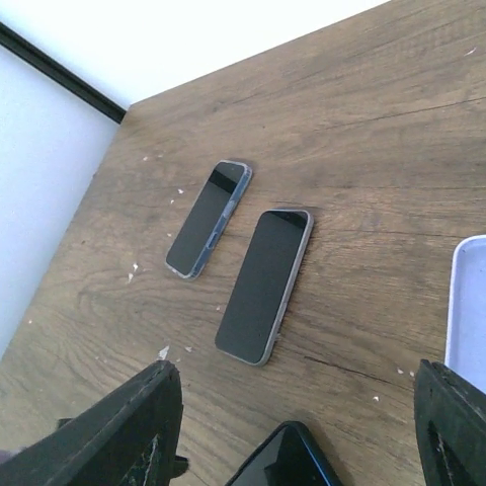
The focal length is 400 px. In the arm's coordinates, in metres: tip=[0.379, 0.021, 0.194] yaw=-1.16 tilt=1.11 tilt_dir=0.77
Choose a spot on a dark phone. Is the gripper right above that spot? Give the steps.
Dark phone: pixel (290, 460)
Going straight down, the gripper lands at: (484, 445)
Error right in the image ≈ -0.129 m
Error up in the image ≈ -0.005 m
Image right, in the arm's axes = (cos(yaw), sin(yaw)) = (cos(-1.16), sin(-1.16)) = (0.399, -0.917)
Image up, in the arm's axes = (-sin(yaw), cos(yaw)) = (0.917, 0.399)
Move = error right * image right + error up * image up = -0.129 * (0.399, -0.917) + (-0.005) * (0.917, 0.399) = (-0.056, 0.116) m
New position = tip + move = (0.379, 0.021) + (-0.056, 0.116) = (0.323, 0.137) m
Distance to move = sqrt((-0.056)^2 + 0.116^2) = 0.129 m
Lined up (within 0.02 m)? 0.129 >= 0.02, so no
